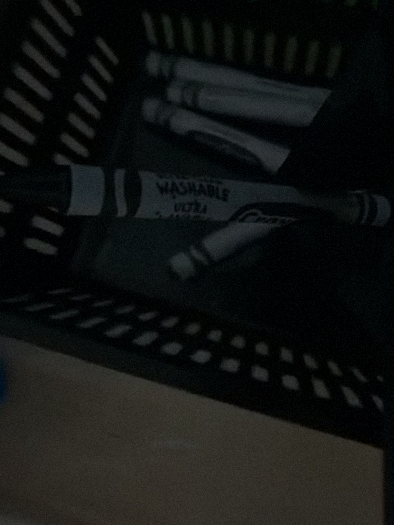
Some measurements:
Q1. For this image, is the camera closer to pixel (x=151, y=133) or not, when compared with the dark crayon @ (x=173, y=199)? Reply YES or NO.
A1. NO

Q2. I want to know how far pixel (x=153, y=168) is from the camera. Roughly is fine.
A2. It's about 15cm away.

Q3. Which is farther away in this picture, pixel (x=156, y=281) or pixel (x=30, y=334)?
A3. Pixel (x=156, y=281) is further away.

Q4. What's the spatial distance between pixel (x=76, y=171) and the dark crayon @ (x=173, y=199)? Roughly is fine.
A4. 2cm

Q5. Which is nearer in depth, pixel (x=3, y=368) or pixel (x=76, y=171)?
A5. Pixel (x=76, y=171) is nearer the lens.

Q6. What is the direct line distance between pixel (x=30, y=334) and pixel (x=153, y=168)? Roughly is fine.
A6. I'd say 8cm.

